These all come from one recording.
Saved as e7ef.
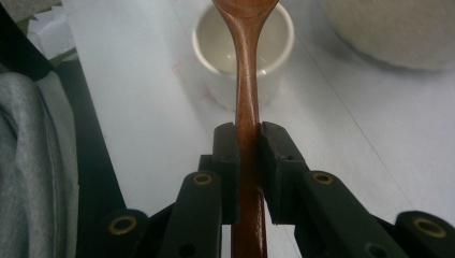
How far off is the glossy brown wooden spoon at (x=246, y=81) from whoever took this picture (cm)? 9.8
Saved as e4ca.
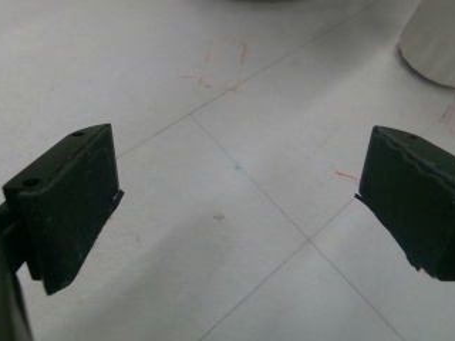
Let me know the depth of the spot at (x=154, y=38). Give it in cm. 20.2
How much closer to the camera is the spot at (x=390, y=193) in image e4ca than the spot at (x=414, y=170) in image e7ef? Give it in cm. 9.2
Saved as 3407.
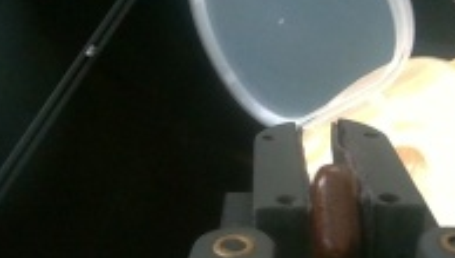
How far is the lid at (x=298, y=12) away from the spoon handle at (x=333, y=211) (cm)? 19.9
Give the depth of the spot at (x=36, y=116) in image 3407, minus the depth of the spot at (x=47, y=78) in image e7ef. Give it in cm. 92.7
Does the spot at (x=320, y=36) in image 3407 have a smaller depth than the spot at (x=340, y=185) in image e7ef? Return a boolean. False
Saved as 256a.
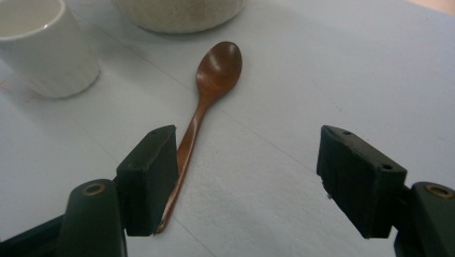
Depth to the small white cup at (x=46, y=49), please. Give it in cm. 17.5
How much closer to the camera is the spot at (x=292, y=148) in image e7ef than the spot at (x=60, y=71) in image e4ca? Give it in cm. 10.4
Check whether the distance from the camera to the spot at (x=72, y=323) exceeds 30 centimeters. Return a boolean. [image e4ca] False
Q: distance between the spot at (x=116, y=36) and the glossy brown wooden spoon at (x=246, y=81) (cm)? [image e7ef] 19.5
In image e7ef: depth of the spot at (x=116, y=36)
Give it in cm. 23.3
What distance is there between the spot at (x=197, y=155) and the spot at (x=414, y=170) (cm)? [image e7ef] 17.0
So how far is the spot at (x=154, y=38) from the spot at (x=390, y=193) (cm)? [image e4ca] 17.5
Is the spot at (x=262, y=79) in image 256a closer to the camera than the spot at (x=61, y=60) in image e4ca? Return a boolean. False
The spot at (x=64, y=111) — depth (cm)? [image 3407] 129.2
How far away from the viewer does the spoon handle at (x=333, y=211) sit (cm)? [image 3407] 8.5
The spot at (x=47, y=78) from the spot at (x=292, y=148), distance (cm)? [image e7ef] 38.3
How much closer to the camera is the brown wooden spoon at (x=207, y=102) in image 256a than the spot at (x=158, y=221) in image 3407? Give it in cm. 115.2
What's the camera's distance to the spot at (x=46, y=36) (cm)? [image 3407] 130.3
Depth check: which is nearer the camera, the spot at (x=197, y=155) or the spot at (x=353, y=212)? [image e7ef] spot at (x=353, y=212)
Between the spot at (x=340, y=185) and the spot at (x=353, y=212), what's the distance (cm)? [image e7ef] 1.1
